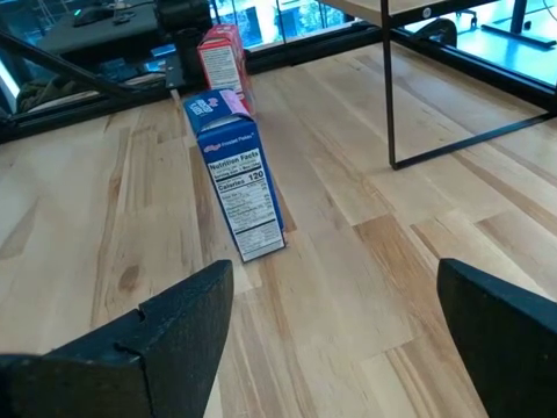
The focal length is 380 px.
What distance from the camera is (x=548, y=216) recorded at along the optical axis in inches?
11.40

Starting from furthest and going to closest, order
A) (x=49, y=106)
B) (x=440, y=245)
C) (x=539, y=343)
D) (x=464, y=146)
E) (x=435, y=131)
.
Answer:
(x=49, y=106)
(x=435, y=131)
(x=464, y=146)
(x=440, y=245)
(x=539, y=343)

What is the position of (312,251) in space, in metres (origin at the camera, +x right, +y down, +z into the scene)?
(0.029, 0.036, 0.317)

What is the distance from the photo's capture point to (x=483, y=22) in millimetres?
3215

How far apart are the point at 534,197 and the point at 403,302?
16.1 cm

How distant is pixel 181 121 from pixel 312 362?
0.462m

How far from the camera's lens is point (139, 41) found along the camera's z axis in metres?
0.977

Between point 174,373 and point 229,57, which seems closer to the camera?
point 174,373

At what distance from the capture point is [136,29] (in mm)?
964

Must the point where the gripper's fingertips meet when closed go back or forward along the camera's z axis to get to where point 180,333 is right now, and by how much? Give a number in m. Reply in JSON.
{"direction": "back", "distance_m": 0.035}

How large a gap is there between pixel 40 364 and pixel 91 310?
312mm

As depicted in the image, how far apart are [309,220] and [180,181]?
0.183m

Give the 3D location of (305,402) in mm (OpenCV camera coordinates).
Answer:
(16, 114, 222)

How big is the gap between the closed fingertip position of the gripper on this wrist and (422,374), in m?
0.151

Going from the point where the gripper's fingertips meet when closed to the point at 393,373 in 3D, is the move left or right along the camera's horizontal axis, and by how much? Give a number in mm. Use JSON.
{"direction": "right", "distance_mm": 51}

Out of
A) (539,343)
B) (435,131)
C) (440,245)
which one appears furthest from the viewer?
(435,131)

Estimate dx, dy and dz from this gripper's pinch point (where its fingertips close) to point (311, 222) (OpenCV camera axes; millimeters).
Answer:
(13, -6, 237)

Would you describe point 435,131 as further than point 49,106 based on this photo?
No

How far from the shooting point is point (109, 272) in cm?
35.2

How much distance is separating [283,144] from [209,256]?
7.55 inches

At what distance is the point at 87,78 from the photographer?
2.117ft

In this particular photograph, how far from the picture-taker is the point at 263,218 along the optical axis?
11.79 inches

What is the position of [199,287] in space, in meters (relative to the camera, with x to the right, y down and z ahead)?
(-0.018, 0.018, 0.087)

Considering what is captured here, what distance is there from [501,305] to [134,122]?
0.646 m

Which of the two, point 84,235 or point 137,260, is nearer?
point 137,260

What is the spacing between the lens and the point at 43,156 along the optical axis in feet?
1.958

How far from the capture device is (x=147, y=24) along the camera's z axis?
978 millimetres
